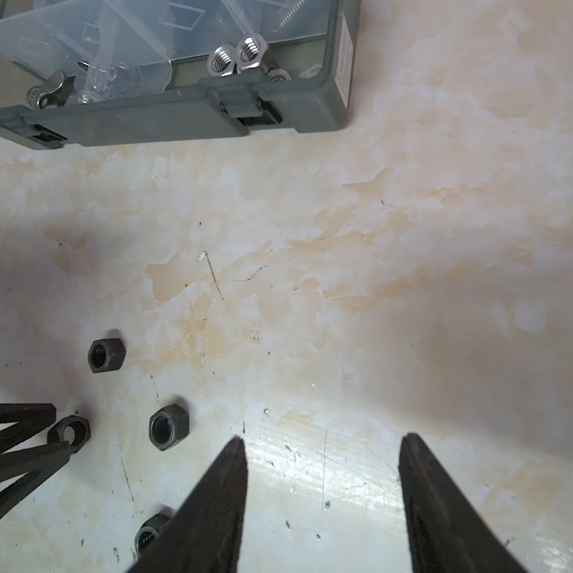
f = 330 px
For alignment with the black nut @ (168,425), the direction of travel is left.
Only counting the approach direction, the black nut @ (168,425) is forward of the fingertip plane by 3.2 inches.
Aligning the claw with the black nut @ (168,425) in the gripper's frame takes 3.8 inches to the left and 3.5 inches down.
